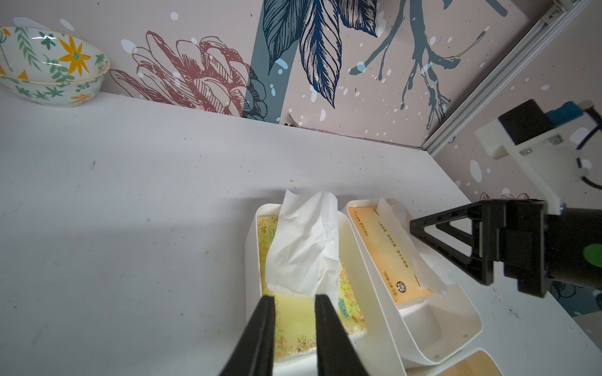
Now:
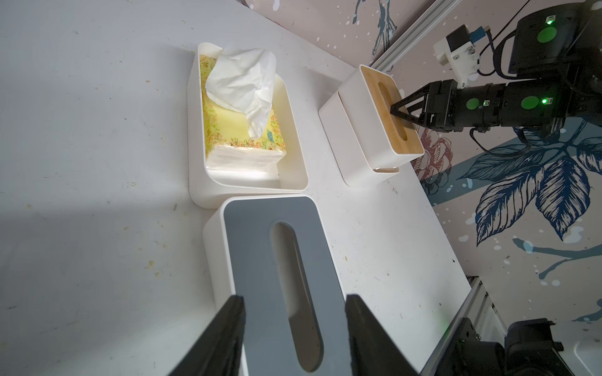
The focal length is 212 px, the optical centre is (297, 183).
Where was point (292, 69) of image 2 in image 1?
[347, 177]
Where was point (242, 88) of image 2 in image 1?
[305, 260]
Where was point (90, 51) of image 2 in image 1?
[157, 237]
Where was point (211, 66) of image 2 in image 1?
[269, 234]
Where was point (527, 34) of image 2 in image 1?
moved
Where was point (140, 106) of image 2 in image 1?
[197, 290]
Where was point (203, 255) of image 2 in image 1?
out of view
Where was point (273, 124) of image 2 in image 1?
[343, 285]
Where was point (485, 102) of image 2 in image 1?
moved
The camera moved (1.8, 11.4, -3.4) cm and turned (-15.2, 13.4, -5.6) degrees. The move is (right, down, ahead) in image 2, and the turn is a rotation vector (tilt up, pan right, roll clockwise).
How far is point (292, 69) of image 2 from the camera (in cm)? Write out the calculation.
Match in image 1: (347, 177)
Lens distortion: small, but non-square pixels can throw off triangulation
Estimated depth ≈ 47.2 cm
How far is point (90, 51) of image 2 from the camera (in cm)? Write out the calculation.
Match in image 1: (157, 237)
Lens distortion: small, but non-square pixels can throw off triangulation
Estimated depth ≈ 22.7 cm
